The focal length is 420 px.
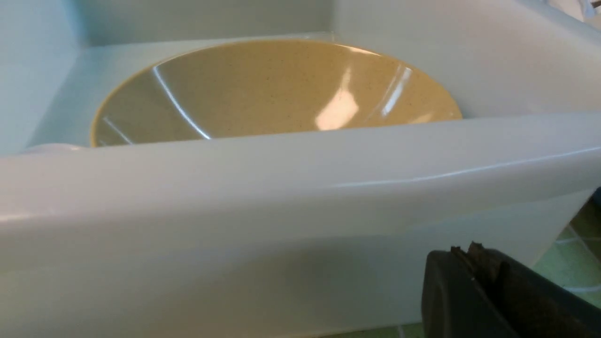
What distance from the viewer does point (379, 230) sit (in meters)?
0.141

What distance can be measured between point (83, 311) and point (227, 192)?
0.093 metres

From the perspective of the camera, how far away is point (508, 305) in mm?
91

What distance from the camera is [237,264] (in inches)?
6.55

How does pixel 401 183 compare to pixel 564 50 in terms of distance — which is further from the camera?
pixel 564 50

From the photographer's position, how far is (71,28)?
1.741 feet

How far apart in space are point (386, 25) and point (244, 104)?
0.566 feet

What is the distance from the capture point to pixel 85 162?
133mm

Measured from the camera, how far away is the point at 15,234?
0.387 ft

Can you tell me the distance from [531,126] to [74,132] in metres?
0.389

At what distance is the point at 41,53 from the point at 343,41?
34.8cm

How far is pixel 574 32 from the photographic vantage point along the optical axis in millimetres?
209

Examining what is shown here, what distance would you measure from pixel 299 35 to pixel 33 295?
0.497 meters

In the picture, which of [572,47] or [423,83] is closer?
[572,47]

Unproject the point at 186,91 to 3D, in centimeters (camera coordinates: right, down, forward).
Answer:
(-8.9, -6.3, 32.4)

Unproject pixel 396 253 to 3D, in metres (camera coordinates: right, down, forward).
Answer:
(0.041, 0.034, 0.184)

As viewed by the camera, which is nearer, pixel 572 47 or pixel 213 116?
pixel 572 47

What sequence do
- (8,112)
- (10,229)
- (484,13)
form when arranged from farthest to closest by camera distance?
(8,112)
(484,13)
(10,229)

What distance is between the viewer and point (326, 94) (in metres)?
0.358

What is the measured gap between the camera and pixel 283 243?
163mm

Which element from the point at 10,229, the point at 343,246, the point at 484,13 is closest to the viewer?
the point at 10,229

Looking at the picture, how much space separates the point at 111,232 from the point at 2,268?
0.109 feet

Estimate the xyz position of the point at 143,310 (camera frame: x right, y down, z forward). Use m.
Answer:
(-0.066, 0.057, 0.177)
